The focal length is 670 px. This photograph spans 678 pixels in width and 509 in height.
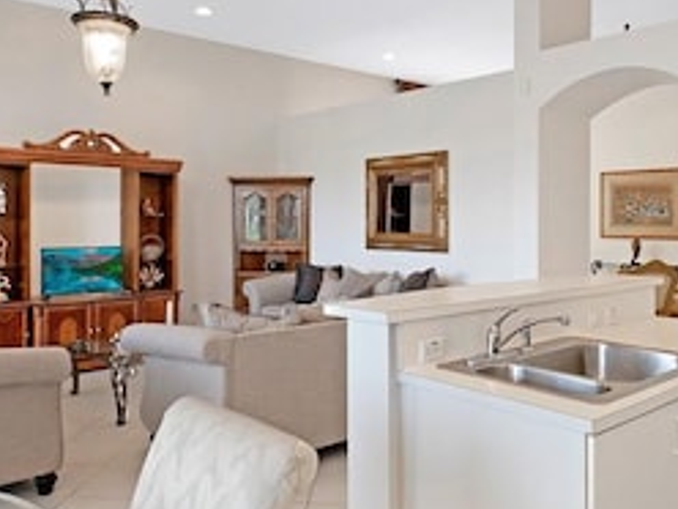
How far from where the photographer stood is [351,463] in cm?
211

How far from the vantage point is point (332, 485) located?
3533 millimetres

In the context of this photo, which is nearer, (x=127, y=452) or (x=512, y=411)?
(x=512, y=411)

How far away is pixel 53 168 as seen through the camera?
6.20 metres

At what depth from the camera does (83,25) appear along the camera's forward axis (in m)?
4.16

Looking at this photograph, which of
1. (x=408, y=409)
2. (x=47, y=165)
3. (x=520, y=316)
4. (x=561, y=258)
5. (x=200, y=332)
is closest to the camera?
(x=408, y=409)

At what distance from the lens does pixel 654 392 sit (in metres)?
1.79

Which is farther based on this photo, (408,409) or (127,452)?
(127,452)

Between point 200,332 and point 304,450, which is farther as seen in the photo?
point 200,332

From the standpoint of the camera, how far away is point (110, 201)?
258 inches

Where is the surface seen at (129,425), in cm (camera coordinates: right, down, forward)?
(-138, 110, 447)

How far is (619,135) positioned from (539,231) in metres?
3.99

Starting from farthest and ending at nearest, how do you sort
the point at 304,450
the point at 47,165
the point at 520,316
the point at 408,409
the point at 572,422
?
the point at 47,165 → the point at 520,316 → the point at 408,409 → the point at 572,422 → the point at 304,450

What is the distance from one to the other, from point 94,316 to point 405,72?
500 centimetres

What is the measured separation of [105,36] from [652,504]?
3.85 metres

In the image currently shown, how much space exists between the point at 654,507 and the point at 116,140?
5.75 metres

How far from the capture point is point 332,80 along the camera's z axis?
843 centimetres

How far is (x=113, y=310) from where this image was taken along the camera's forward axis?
633 cm

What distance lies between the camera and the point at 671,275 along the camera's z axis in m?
7.00

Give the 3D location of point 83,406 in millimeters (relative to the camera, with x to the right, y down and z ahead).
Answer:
(-1869, 1085, 4950)

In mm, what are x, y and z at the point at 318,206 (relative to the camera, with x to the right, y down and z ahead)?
(-228, -557, 7311)

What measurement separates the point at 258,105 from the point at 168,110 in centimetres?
115

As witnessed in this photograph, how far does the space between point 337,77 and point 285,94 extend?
34.6 inches
